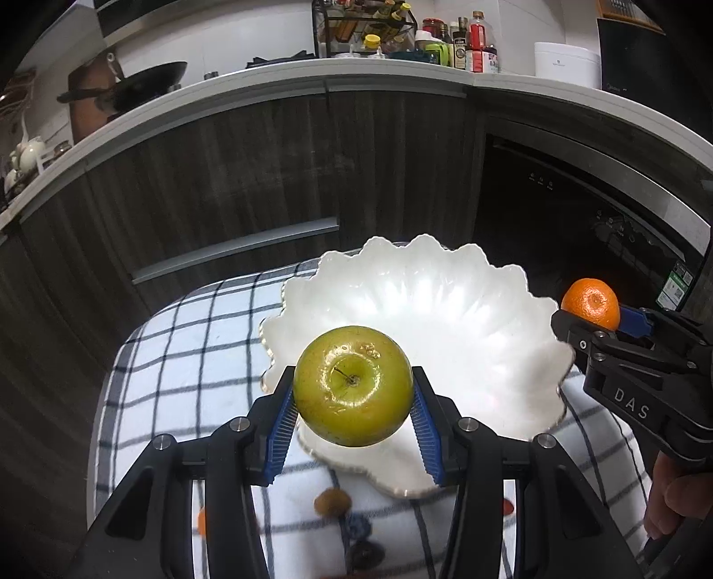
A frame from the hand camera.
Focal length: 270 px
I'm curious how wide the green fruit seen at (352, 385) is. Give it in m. 0.043 metres.
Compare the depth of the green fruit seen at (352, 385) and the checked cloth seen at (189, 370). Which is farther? The checked cloth.
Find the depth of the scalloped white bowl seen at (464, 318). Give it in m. 0.302 metres.
